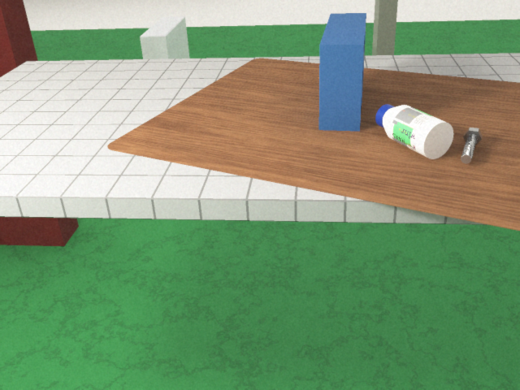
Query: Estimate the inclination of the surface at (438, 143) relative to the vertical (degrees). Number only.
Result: 0
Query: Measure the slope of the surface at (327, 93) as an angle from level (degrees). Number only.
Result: 90
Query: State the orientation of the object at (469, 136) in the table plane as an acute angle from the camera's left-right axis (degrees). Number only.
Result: 66
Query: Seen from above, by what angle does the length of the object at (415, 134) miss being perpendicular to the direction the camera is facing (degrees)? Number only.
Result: 62
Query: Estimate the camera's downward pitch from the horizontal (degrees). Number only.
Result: 30
